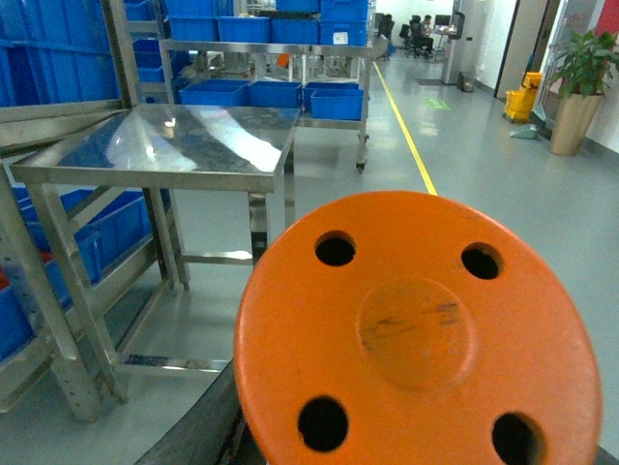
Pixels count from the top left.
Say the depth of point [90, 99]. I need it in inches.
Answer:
46.2
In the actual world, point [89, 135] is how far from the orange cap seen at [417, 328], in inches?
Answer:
44.1
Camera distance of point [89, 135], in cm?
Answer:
97.8
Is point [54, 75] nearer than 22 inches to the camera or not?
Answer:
No.
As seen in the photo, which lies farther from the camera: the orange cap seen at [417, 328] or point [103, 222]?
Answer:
point [103, 222]
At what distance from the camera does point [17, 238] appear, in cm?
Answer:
81.3
